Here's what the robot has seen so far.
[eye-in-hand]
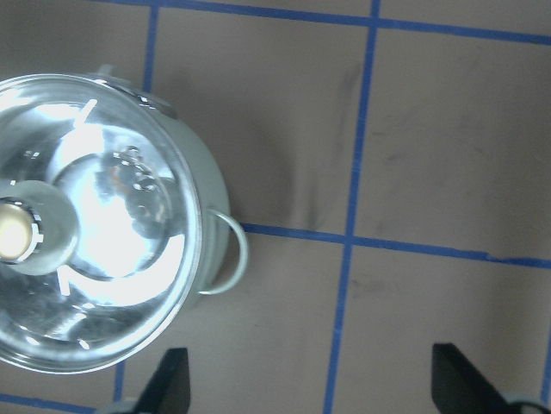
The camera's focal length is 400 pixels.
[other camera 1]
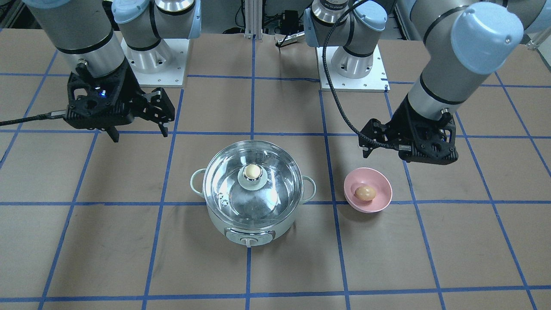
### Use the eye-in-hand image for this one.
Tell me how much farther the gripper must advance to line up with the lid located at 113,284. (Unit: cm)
22.3

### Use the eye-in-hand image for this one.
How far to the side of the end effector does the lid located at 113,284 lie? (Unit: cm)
17.2 to the left

